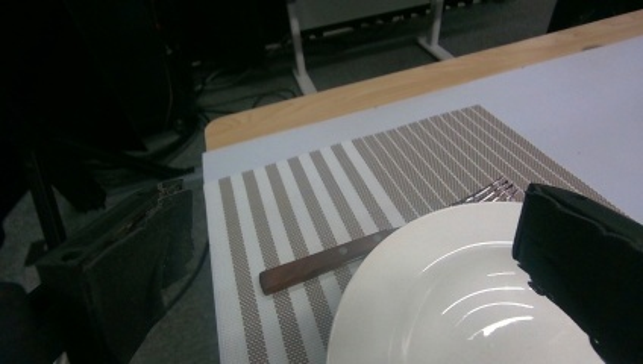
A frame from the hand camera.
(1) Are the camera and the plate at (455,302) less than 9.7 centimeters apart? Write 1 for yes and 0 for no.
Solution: 0
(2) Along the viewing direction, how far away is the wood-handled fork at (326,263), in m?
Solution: 0.231 meters.
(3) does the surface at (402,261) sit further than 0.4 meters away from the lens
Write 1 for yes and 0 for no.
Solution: 0
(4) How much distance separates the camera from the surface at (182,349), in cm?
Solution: 80.9 centimeters.
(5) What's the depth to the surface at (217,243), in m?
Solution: 0.262 meters.
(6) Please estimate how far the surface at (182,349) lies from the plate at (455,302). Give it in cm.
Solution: 82.0 centimeters.
